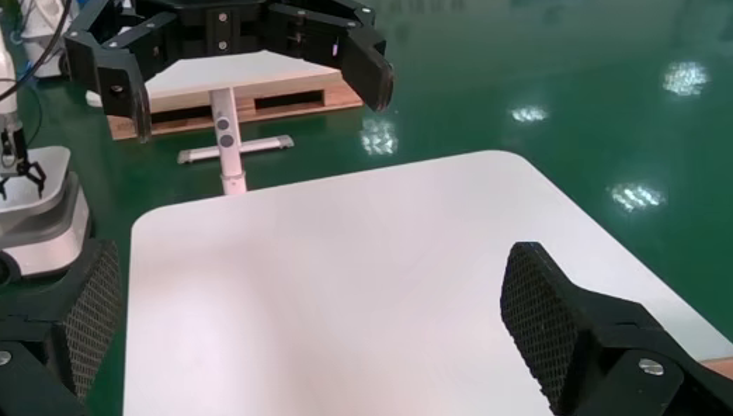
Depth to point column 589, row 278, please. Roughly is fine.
Depth: 74 centimeters.
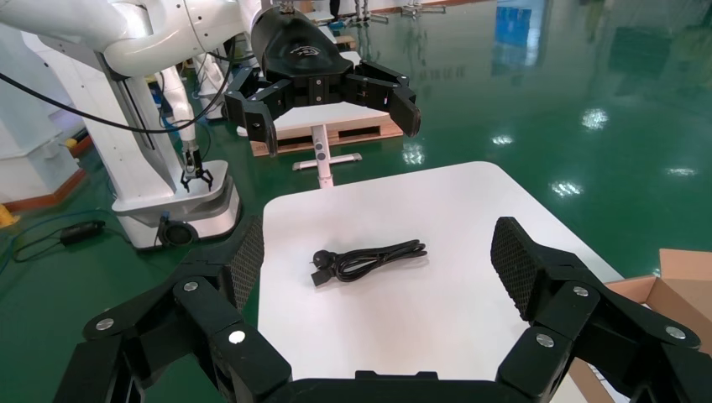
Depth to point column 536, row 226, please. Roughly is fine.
Depth: 73 centimeters.
